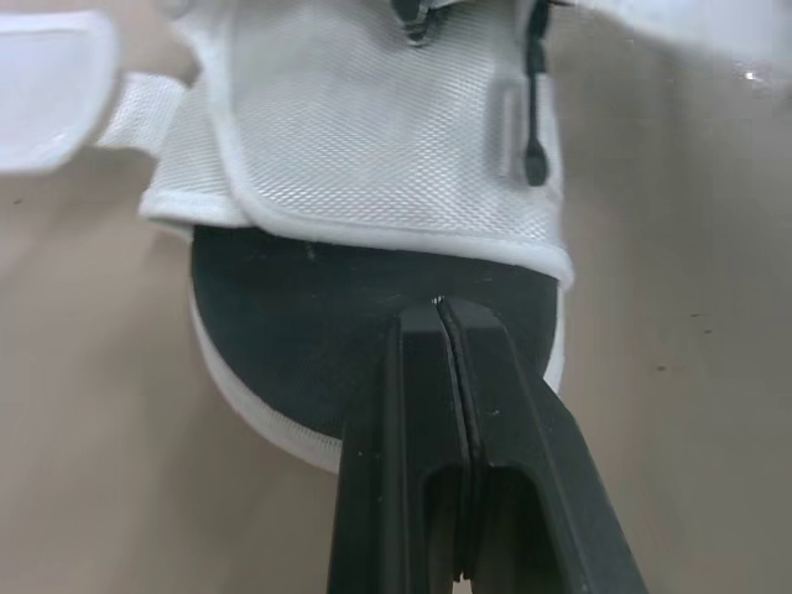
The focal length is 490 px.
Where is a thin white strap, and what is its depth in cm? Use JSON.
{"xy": [150, 98], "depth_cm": 14.2}
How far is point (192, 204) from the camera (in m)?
0.109
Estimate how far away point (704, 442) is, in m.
0.105
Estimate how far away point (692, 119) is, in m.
0.170
